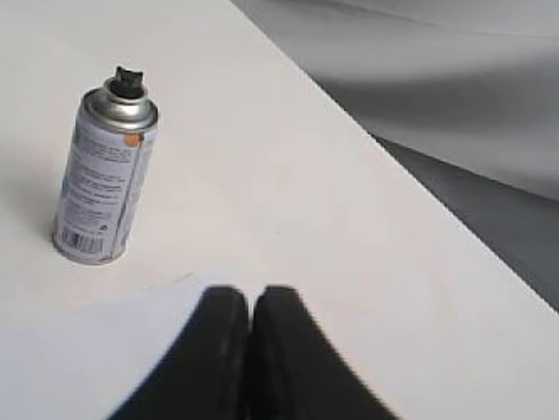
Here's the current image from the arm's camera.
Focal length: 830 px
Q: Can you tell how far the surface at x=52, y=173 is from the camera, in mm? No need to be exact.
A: 708
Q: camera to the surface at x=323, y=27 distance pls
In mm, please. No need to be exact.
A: 1300
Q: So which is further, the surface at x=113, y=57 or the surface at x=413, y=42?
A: surface at x=413, y=42
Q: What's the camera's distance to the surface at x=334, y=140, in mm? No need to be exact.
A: 895
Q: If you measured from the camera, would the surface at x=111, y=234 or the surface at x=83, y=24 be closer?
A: surface at x=111, y=234
